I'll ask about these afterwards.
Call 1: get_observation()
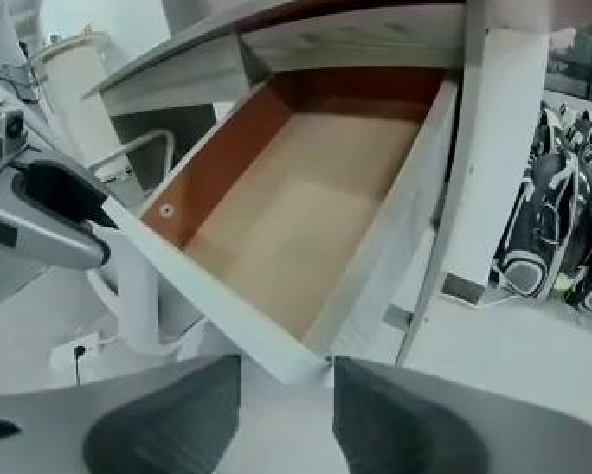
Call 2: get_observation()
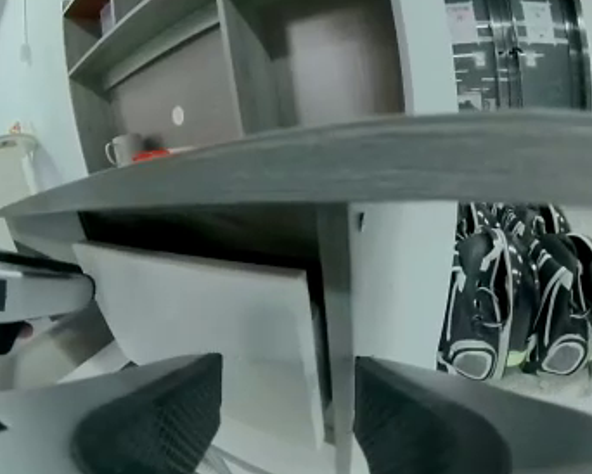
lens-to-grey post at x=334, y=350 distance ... 12.0 cm
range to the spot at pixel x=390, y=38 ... 35.0 cm
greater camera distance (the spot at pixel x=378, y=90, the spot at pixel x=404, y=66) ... the spot at pixel x=378, y=90
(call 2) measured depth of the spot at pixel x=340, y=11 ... 36.4 cm
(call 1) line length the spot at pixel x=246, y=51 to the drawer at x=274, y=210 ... 16.7 cm
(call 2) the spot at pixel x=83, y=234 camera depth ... 18.0 cm
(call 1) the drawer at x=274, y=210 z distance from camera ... 22.8 cm
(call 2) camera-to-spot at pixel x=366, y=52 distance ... 37.9 cm
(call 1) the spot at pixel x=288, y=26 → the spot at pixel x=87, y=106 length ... 149.6 cm
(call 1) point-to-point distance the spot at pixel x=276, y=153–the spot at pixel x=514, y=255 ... 74.2 cm
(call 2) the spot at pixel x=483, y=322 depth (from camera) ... 58.0 cm
